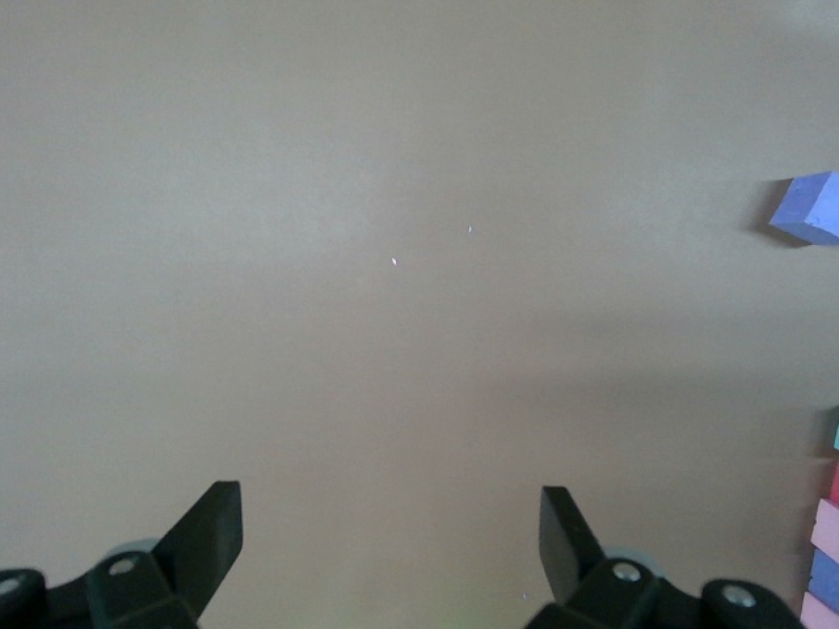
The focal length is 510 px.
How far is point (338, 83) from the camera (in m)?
0.600
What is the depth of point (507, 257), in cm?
62.1
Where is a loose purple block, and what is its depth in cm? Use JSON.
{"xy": [810, 207], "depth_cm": 54.6}
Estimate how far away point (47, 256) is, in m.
0.637
